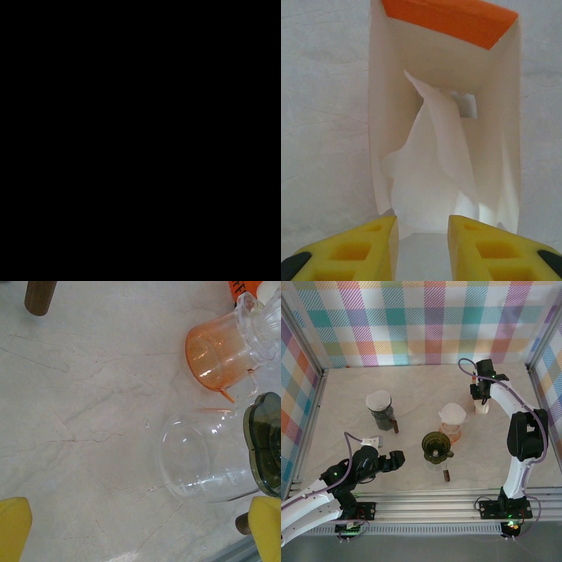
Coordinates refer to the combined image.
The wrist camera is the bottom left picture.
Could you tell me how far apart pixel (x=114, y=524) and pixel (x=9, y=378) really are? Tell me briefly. Going straight from pixel (x=114, y=524) to pixel (x=9, y=378) covers 160mm.
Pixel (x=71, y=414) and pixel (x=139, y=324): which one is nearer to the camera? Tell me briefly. In the comparison between pixel (x=71, y=414) and pixel (x=139, y=324), the closer to the camera is pixel (x=71, y=414).
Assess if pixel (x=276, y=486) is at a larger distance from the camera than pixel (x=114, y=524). No.
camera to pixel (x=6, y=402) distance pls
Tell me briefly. In camera coordinates, pixel (x=6, y=402) has a depth of 185mm.
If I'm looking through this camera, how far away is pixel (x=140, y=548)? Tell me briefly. Pixel (x=140, y=548) appears at a camera distance of 224mm.
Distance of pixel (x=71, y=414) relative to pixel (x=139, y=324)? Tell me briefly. The estimated distance from pixel (x=71, y=414) to pixel (x=139, y=324) is 155mm.
